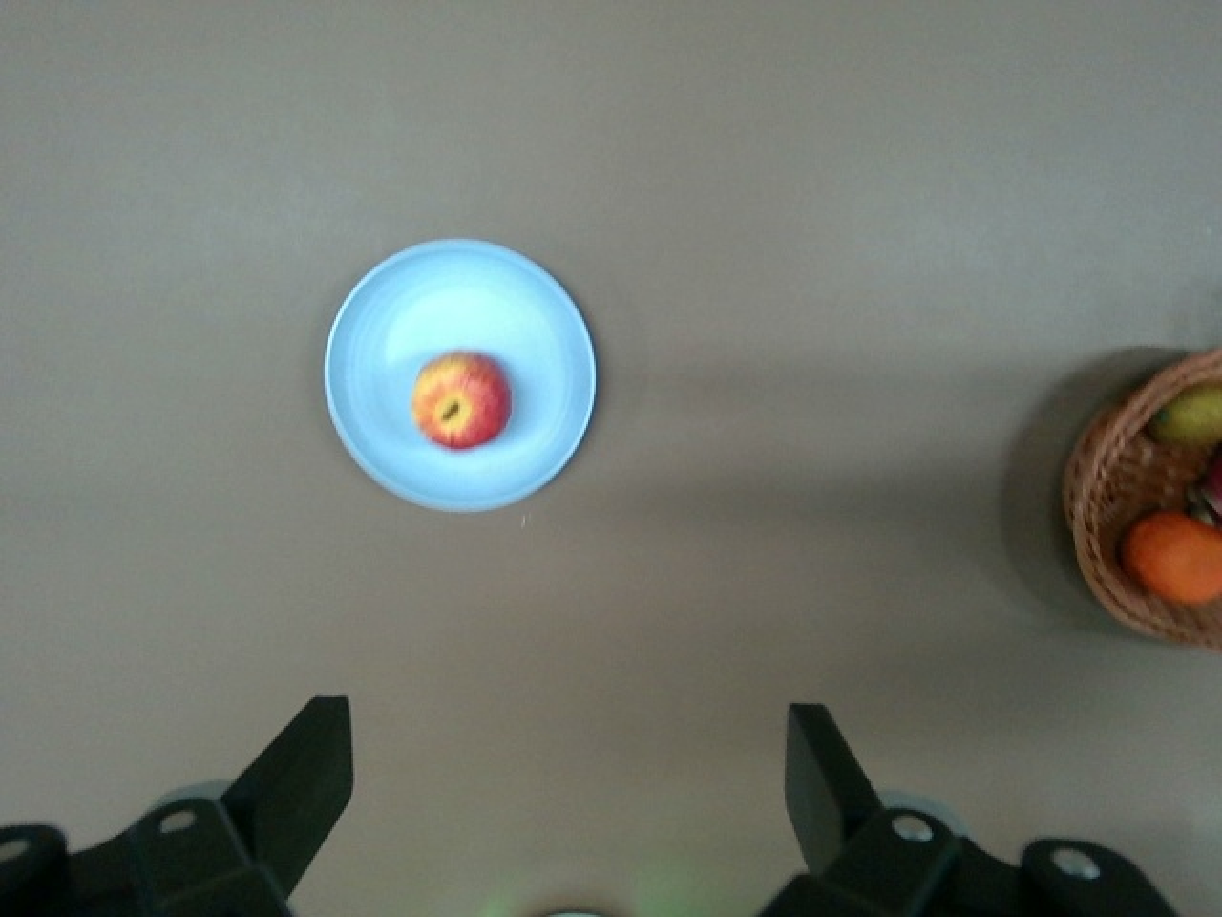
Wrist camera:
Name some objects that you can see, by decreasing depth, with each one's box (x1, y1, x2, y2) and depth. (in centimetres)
1. brown wicker basket: [1064, 350, 1222, 650], 60.3 cm
2. orange fruit: [1121, 510, 1222, 604], 57.4 cm
3. blue plate: [325, 239, 596, 512], 55.1 cm
4. red apple: [411, 352, 512, 449], 51.7 cm

